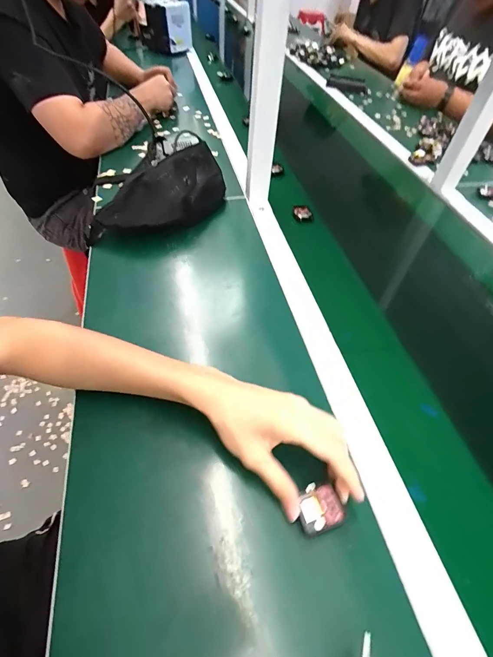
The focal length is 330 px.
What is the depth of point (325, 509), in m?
0.313
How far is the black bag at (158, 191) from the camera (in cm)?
61.6
